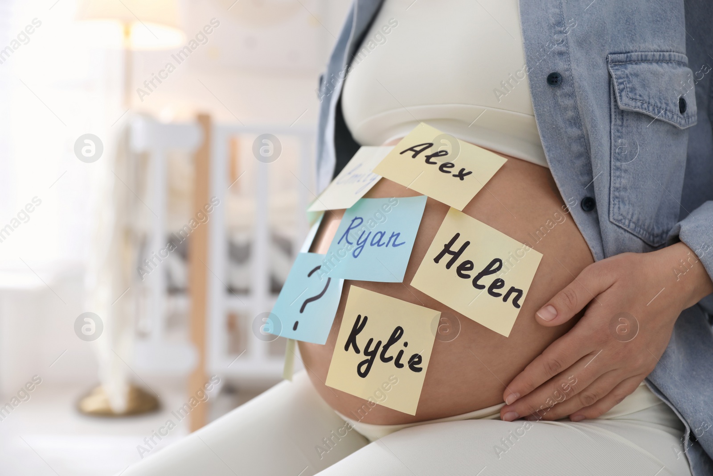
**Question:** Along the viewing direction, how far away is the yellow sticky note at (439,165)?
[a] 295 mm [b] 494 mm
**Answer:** b

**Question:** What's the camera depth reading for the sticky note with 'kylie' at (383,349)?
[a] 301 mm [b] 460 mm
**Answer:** b

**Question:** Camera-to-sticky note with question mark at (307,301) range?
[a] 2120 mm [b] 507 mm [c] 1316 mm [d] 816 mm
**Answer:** b

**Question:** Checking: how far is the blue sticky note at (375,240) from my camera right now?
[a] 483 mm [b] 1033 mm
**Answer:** a

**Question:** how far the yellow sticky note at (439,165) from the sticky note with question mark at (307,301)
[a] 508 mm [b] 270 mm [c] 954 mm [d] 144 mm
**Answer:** d

